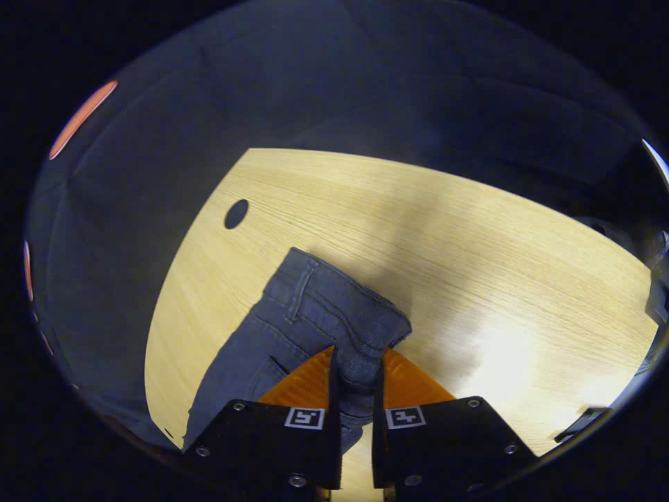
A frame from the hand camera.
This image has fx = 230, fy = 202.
Question: Say the depth of the wooden table located at (461, 237).
Options: 34cm | 17cm
Answer: 17cm

Question: Compute the depth of the surface at (291, 158) in camera coordinates.
Options: 24cm | 47cm | 34cm
Answer: 34cm

Question: Check whether the distance from the camera to the surface at (384, 207) is below 8.9cm.
Options: Yes | No
Answer: No

Question: Nearer to camera: the surface at (385, 176), or the surface at (267, 206)?
Options: the surface at (267, 206) | the surface at (385, 176)
Answer: the surface at (385, 176)

Question: i need the depth for the surface at (357, 279)
Options: 13cm | 19cm | 9cm
Answer: 19cm

Question: Estimate the extra distance from the camera to the surface at (414, 172) compared with the surface at (339, 276). Answer in centimetres.
Answer: 3cm

Question: Could you tell me how far apart the surface at (267, 206) and the wooden table located at (461, 237) really are?
Options: 11cm | 24cm
Answer: 24cm

Question: Compute the norm of the vector from the surface at (414, 172) to the surface at (339, 276).
Options: 15cm | 64cm | 31cm | 132cm
Answer: 15cm

